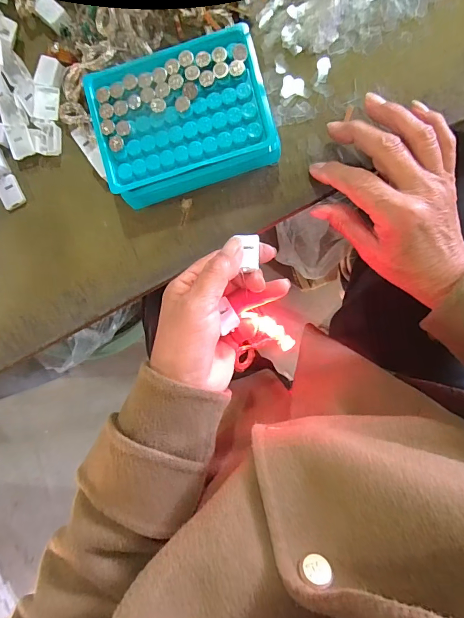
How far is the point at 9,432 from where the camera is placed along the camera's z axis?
1.124m

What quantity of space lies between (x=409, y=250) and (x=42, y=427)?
1177mm

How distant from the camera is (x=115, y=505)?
0.247 metres

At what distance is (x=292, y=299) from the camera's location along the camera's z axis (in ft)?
3.156

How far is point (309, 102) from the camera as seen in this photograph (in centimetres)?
30.1

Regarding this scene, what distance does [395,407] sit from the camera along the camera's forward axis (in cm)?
32.9

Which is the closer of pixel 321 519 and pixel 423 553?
pixel 423 553

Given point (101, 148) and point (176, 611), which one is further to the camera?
point (101, 148)

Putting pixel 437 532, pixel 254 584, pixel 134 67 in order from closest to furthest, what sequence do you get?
1. pixel 437 532
2. pixel 254 584
3. pixel 134 67

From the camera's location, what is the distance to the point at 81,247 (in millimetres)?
324

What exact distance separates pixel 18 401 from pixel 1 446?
167 mm

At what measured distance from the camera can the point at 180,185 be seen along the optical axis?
0.969 ft

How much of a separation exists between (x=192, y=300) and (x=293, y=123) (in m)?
0.173

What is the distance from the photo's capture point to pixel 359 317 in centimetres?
43.2

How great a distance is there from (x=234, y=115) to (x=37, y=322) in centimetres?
24.1

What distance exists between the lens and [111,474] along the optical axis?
0.250m

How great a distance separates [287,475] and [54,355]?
804mm

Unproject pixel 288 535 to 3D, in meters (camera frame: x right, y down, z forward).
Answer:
(0.030, 0.121, 0.197)

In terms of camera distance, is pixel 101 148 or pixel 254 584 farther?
pixel 101 148

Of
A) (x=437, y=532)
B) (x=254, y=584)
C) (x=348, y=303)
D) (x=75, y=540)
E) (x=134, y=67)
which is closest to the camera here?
(x=437, y=532)

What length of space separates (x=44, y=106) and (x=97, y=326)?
62.3cm

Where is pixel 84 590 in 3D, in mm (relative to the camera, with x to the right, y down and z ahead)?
(-97, 185, 243)

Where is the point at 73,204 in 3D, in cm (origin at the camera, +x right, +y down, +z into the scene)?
(-13.9, -9.2, 32.5)
